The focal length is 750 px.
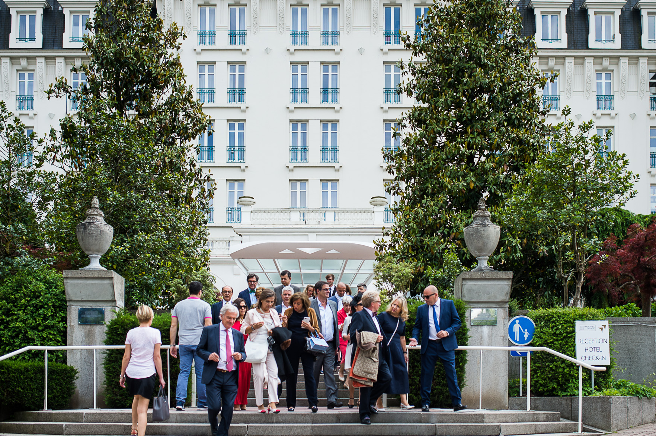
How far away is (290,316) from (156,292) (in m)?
6.72

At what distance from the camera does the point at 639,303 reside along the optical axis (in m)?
22.1

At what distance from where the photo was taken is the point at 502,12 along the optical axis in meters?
18.3

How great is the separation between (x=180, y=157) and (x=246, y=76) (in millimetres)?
17075

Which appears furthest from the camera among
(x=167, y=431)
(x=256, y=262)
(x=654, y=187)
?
(x=654, y=187)

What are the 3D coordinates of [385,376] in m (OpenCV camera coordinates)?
(0.80, 2.21, 10.45)

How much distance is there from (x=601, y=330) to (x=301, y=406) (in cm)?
494

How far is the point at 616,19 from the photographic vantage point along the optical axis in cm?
3571

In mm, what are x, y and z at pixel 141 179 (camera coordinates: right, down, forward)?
(-4270, -889, 17277)

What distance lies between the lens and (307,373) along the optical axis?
36.1 feet

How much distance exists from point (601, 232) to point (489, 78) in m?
10.5

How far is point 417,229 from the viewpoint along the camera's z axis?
17247 millimetres

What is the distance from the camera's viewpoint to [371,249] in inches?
794

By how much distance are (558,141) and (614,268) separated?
11.1 feet

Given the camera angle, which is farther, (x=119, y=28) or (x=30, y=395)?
(x=119, y=28)

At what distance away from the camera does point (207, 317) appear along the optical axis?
35.8 ft

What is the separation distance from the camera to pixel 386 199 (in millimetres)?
31108

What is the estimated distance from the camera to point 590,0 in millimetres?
35527

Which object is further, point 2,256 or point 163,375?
point 2,256

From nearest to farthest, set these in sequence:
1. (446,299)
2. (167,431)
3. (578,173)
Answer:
(167,431) → (446,299) → (578,173)

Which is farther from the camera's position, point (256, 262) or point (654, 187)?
point (654, 187)

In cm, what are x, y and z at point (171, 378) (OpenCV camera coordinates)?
(-244, 251, 1178)

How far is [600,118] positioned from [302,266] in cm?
1849
